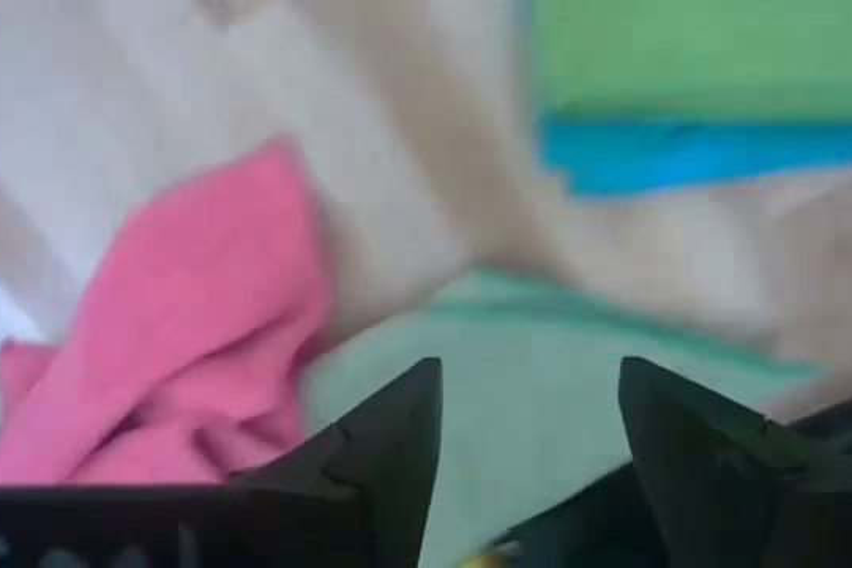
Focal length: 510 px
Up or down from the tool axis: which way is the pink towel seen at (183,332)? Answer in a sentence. In gripper coordinates, pointing straight at the pink towel seen at (183,332) requires the gripper to move down.
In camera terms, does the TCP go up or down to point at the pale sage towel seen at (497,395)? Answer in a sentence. To point straight at the pale sage towel seen at (497,395), the robot's hand shifts in its camera picture down.
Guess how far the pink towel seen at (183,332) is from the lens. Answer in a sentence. From the viewpoint of this photo, the pink towel seen at (183,332) is 21.7 cm away.
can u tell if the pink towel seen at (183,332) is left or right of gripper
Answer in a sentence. The pink towel seen at (183,332) lies to the gripper's left.
